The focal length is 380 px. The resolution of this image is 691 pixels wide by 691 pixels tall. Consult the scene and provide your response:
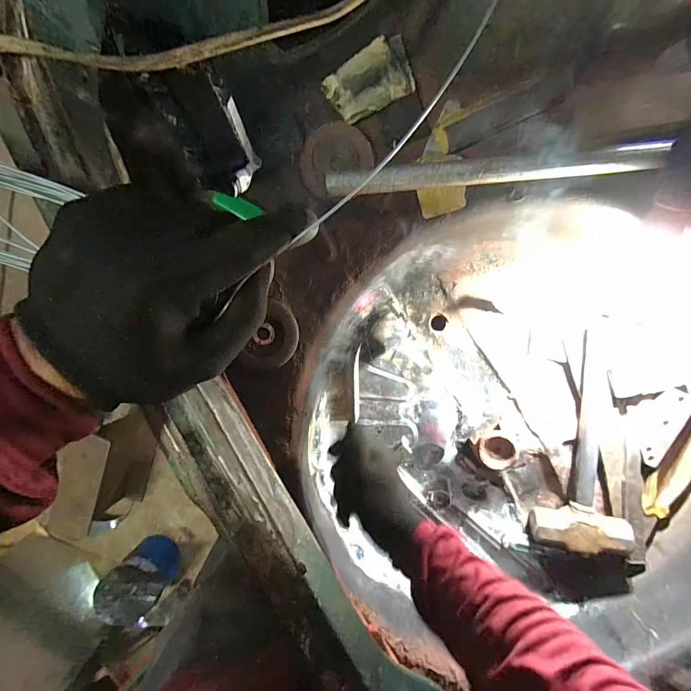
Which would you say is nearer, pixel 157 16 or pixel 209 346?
pixel 209 346

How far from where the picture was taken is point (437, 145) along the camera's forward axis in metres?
0.420

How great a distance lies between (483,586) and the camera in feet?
1.135

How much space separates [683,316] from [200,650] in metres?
0.769

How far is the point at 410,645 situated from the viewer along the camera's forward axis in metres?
0.515

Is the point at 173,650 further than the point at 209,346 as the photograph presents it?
Yes

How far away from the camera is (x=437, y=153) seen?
422 millimetres

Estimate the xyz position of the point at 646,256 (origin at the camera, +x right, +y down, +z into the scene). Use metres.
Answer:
(0.373, -0.110, 0.469)

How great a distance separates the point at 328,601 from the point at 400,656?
0.360 m

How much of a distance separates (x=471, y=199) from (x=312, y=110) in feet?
0.700

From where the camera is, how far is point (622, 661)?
1.606 ft

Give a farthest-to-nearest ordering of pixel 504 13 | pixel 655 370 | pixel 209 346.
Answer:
pixel 655 370 → pixel 504 13 → pixel 209 346

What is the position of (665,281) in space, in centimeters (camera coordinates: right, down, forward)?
(41.1, -8.2, 48.5)

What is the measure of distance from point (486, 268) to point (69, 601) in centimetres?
167.2

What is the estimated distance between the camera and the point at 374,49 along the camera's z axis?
0.419 meters

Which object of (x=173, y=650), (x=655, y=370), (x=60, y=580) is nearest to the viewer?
(x=173, y=650)

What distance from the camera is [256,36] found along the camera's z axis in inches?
9.94

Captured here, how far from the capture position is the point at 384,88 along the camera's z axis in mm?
421

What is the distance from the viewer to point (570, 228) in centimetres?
48.7

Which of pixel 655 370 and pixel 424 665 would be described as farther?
pixel 655 370

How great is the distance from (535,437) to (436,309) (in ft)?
0.793

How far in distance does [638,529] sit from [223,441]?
656 millimetres

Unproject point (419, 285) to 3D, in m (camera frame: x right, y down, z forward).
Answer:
(0.116, -0.095, 0.592)
